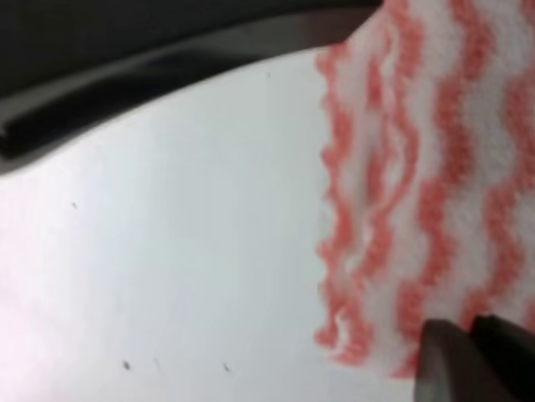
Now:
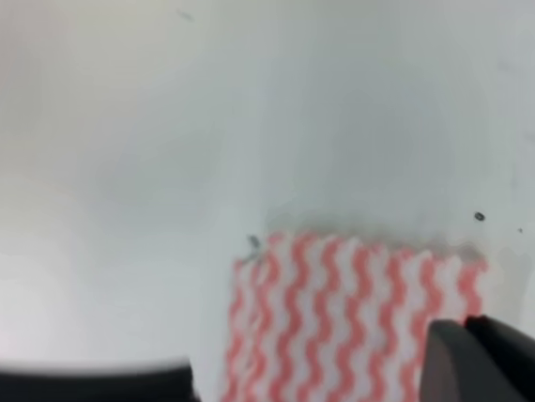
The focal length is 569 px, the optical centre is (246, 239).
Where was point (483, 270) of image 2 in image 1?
out of view
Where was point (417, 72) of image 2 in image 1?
out of view
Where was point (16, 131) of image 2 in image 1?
out of view
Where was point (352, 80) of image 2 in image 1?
out of view
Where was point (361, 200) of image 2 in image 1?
out of view
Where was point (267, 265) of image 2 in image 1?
out of view
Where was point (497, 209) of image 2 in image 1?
out of view
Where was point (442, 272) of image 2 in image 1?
out of view
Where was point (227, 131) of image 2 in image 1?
out of view
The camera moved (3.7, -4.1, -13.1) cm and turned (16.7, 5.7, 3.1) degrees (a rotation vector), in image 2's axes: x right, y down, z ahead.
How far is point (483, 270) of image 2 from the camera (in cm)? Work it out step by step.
Same point in image 1: out of view, so can't triangulate
Estimated depth ≈ 22.7 cm
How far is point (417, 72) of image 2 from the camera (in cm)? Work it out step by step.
Same point in image 1: out of view, so can't triangulate
Estimated depth ≈ 23.4 cm
